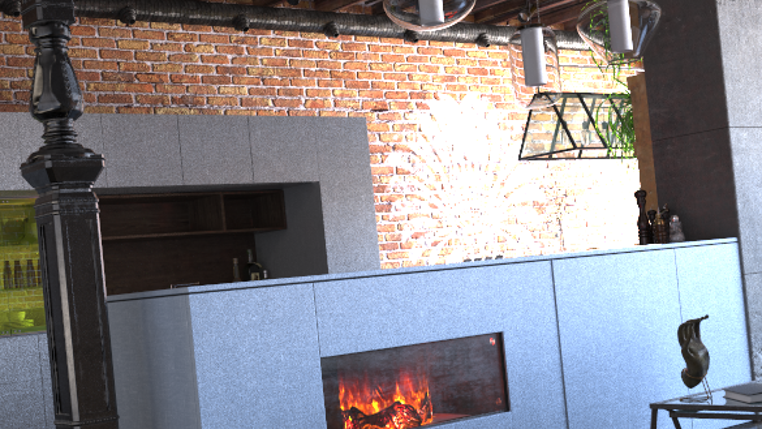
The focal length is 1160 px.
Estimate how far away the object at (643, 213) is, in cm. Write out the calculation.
Opposite edges: (642, 188), (646, 244)
Real size ≈ 26.5 cm
Size in the image = √((646 − 642)² + (244 − 188)²) = 56 px
Depth = focal length × real size ÷ size in the image = 1160 × 26.5 ÷ 56 = 548.9 cm
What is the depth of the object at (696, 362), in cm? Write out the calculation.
Opposite edges: (703, 315), (709, 399)
Real size ≈ 22.1 cm
Size in the image = √((709 − 703)² + (399 − 315)²) = 84 px
Depth = focal length × real size ÷ size in the image = 1160 × 22.1 ÷ 84 = 305.2 cm
